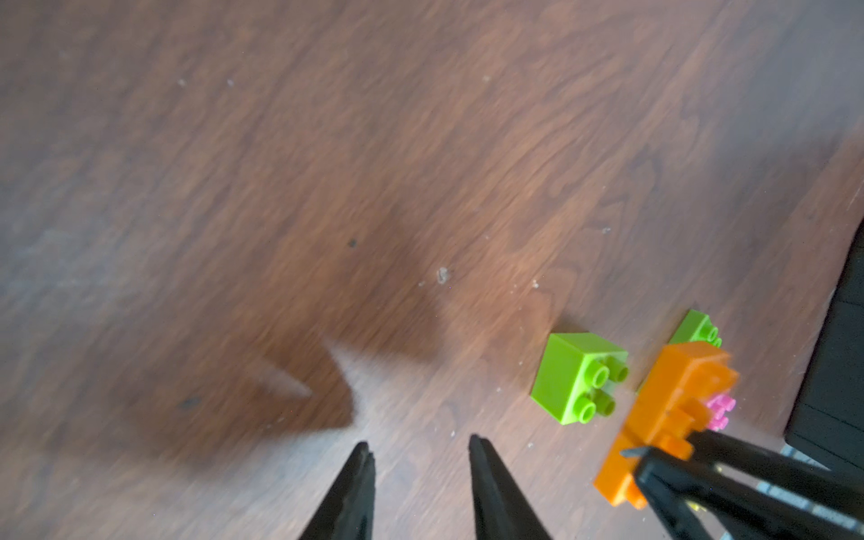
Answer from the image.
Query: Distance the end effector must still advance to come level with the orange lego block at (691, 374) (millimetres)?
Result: ~39 millimetres.
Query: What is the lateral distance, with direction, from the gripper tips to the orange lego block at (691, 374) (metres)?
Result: Right: 0.117 metres.
